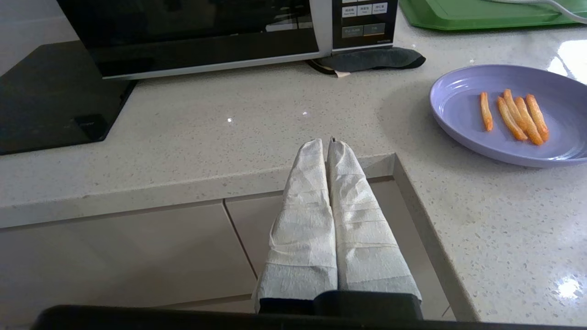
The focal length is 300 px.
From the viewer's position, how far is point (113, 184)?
1.155 feet

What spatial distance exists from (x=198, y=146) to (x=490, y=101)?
386mm

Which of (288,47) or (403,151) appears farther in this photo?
(288,47)

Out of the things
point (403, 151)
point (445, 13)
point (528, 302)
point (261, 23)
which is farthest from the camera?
point (445, 13)

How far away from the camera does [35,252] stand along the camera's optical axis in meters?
0.373

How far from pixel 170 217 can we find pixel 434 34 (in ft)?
1.762

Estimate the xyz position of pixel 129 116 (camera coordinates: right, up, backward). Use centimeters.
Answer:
(-25.4, 7.8, -45.2)

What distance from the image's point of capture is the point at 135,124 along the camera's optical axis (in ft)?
1.422

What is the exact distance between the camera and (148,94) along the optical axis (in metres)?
0.488

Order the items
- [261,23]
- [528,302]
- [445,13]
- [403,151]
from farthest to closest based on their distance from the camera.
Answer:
[445,13] → [261,23] → [403,151] → [528,302]

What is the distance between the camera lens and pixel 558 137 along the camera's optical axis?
33.1cm

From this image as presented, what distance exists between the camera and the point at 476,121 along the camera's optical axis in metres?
0.359

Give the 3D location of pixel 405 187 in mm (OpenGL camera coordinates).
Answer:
(119, -22, -318)

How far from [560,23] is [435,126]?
1.327ft

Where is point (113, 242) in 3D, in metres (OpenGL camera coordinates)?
(-0.232, -0.097, -0.376)

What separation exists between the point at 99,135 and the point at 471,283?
480 mm

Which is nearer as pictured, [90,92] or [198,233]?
[198,233]

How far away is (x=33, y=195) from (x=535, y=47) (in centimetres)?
75.9

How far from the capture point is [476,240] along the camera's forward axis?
0.857 ft

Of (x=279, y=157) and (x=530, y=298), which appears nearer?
(x=530, y=298)

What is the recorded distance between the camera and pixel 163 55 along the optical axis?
1.497ft

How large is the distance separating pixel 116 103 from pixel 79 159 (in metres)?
0.121

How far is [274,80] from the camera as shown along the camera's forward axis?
477mm
